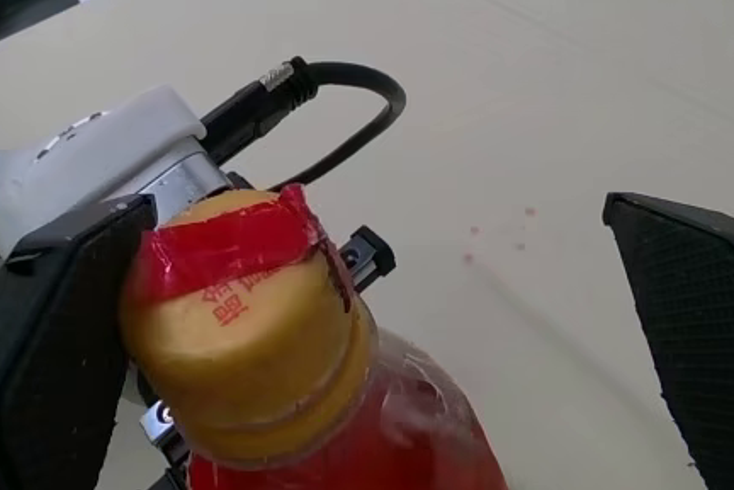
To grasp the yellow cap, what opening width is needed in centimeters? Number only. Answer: 3.0
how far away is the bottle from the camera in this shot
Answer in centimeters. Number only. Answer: 9.4
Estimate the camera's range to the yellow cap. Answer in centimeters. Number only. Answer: 7.9
